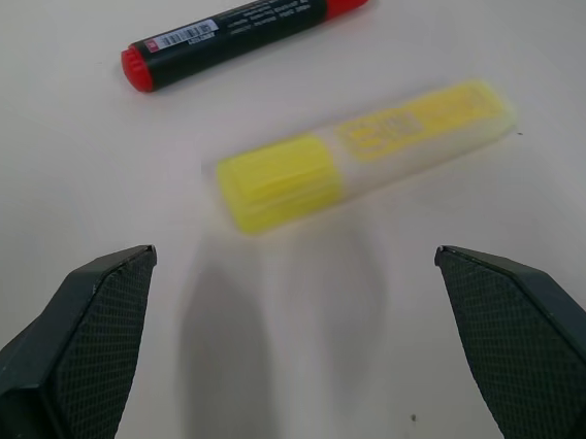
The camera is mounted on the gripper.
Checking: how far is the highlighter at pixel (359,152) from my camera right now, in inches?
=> 5.4 inches
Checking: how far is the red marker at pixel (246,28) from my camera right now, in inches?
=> 6.5 inches
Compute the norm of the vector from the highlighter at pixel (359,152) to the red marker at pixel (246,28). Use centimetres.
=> 7.3 centimetres
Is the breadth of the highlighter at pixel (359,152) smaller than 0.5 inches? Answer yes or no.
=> no
